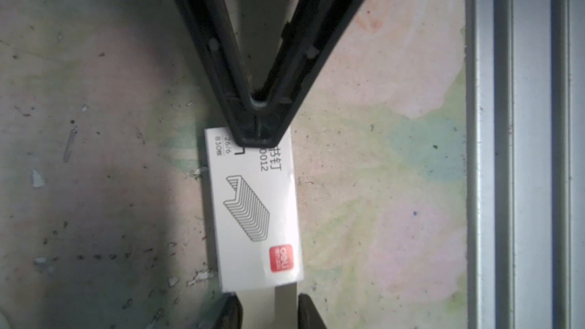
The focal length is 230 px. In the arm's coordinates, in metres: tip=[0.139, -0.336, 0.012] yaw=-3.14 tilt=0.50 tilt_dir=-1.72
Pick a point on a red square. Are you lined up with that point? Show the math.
Red square: pixel (281, 253)
Spot straight below the gripper: (264, 306)
Error right in the picture ≈ 0.005 m
Error up in the picture ≈ 0.023 m
Picture right, in the arm's axes = (cos(yaw), sin(yaw)) = (cos(-3.14), sin(-3.14)) = (-1.000, -0.002)
Picture up, in the arm's axes = (-sin(yaw), cos(yaw)) = (0.002, -1.000)
Move = error right × picture right + error up × picture up = 0.005 × (-1.000, -0.002) + 0.023 × (0.002, -1.000) = (-0.005, -0.023) m
New position = tip + move = (0.139, -0.336) + (-0.005, -0.023) = (0.134, -0.359) m
Distance to move = √((-0.005)² + (-0.023)²) = 0.024 m
Lined up (within 0.02 m)? 0.024 ≥ 0.02, so no
